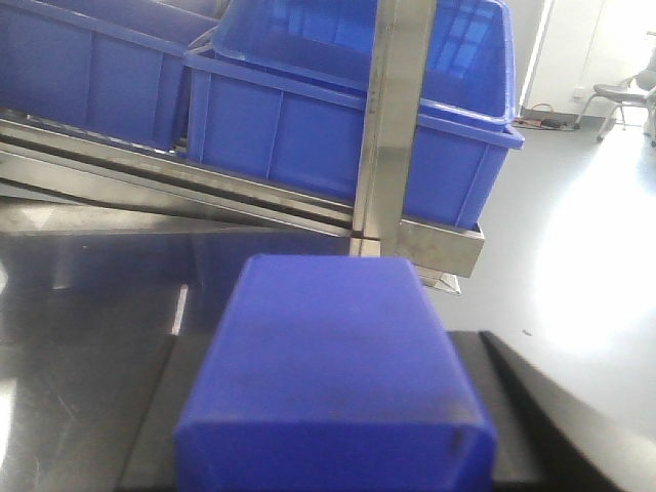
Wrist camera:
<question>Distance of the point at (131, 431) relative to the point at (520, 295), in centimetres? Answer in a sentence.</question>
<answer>My estimate is 197.5 centimeters.</answer>
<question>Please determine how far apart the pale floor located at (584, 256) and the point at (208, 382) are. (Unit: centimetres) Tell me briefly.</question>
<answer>About 240.6 centimeters, straight-line.</answer>
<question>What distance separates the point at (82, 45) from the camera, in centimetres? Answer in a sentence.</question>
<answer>It's about 71.4 centimeters away.</answer>
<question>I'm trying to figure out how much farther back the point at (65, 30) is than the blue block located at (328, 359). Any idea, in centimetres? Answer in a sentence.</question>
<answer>The point at (65, 30) is 62.6 centimeters farther back.</answer>
